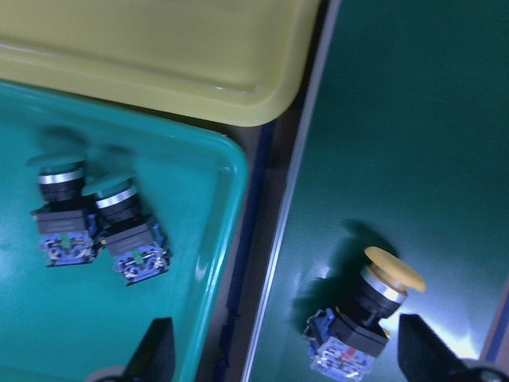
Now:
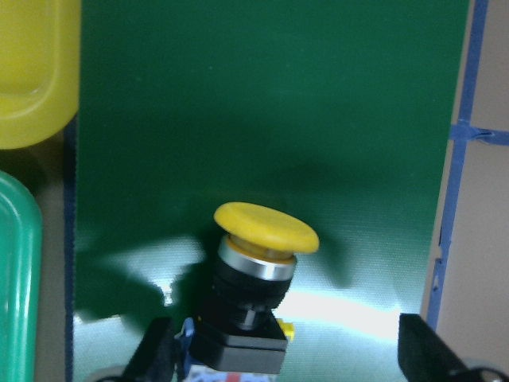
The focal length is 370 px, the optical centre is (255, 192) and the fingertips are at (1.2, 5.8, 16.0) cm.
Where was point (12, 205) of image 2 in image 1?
[234, 165]
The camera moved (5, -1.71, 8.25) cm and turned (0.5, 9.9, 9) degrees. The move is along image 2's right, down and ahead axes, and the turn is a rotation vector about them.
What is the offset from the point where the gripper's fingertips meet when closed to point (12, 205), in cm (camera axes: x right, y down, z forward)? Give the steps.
In image 1: (234, 165)
Lens distortion: small
Without the rotation = (234, 165) rotated by (-0.5, -9.9, -9) degrees = (165, 176)
Disparity in x = 165 - 12 = 153 px
Pixels from centre = 165 - 255 = -90 px
Depth = (focal length · move right - pixels from centre · move ahead) / disparity = (370 · 5 - (-90) · 8.25) / 153 = (1850 - (-742.5)) / 153 = 2592.5 / 153 = 16.9 cm
Right of the camera = (x - centre x) · depth / focal length = (12 - 255) · 16.9 / 370 = -11.1 cm
Down from the camera = (y - centre y) · depth / focal length = (205 - 192) · 16.9 / 370 = 0.6 cm
From the fingertips = (right, down, depth) - fingertips = (-11.1, 0.6, 16.9) - (1.2, 5.8, 16.0) = (-12.3, -5.2, 0.9) cm
Is that point where the fingertips would close? no
